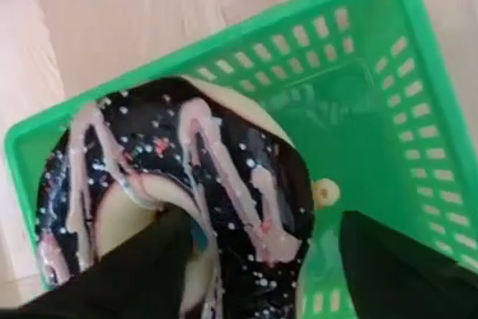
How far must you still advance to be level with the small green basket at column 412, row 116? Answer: 0.039m
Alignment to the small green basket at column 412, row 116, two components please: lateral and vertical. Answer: 0.053m to the right, then 0.021m up
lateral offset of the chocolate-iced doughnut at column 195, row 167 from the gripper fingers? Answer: 0.017m to the left
